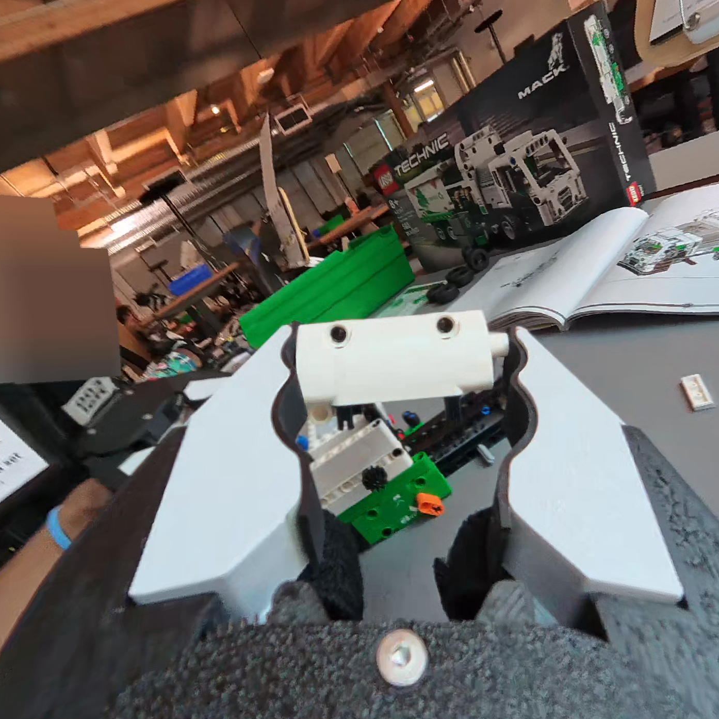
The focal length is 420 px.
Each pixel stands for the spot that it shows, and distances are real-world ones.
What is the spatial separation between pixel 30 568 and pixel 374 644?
406 millimetres

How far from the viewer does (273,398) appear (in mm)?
101

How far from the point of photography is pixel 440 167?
1.810 ft

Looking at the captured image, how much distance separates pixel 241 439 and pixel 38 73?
4720mm

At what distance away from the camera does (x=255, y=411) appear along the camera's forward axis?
9.8 cm

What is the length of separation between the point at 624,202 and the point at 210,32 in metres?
4.659

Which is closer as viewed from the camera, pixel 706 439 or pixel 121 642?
pixel 121 642

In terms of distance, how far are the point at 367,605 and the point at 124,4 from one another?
184.26 inches

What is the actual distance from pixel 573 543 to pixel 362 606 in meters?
0.160

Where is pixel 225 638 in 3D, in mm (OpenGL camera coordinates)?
(-16, -35, -53)

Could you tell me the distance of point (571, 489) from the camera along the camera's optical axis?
0.070 meters

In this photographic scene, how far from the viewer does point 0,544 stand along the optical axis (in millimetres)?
665

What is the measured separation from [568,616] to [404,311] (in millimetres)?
555

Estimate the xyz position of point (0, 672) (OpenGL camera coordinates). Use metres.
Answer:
(-0.044, -0.040, -0.057)

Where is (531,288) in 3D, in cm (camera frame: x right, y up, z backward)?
(15.6, 6.2, -35.3)

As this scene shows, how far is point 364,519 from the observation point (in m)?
0.232

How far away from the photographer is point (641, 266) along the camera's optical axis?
28.2 centimetres

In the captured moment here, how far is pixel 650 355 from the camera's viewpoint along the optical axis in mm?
224

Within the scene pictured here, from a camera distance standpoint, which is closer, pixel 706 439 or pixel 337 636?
pixel 337 636

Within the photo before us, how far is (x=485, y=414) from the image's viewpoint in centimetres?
24.6
